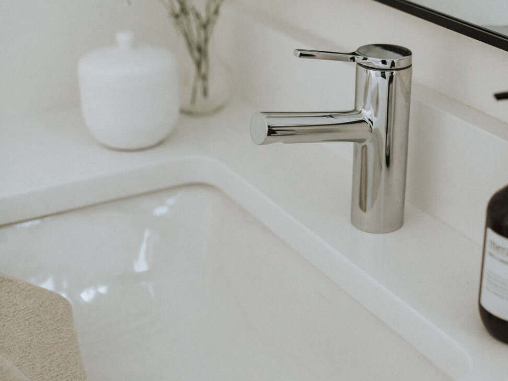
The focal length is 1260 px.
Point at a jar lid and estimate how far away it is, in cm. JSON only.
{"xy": [126, 58], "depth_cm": 129.5}
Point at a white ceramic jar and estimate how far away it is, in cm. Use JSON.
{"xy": [129, 93], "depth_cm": 128.1}
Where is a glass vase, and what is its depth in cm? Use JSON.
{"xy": [203, 80], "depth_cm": 141.8}
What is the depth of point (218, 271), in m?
1.255
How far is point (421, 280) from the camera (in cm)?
108.1
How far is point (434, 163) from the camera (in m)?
1.168
